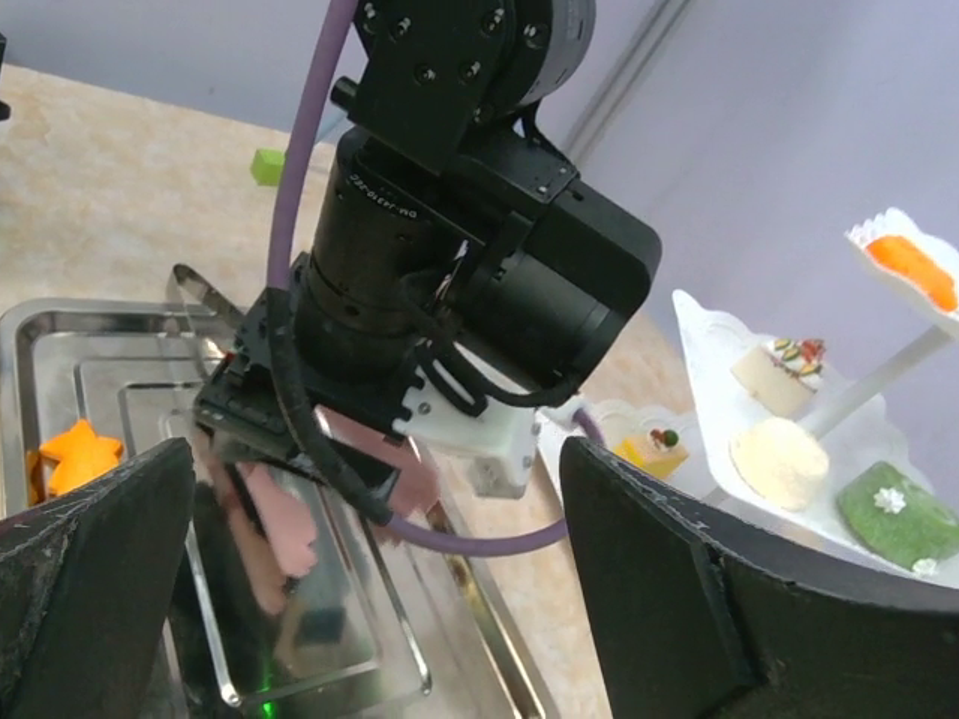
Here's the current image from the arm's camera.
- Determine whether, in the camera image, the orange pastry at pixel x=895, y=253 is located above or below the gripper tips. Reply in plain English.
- The orange pastry at pixel x=895, y=253 appears above the gripper tips in the camera image.
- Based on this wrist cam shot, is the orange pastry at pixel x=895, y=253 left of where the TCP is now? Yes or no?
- No.
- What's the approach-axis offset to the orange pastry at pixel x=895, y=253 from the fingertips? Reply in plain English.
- The axial distance from the jaws to the orange pastry at pixel x=895, y=253 is 18.1 cm.
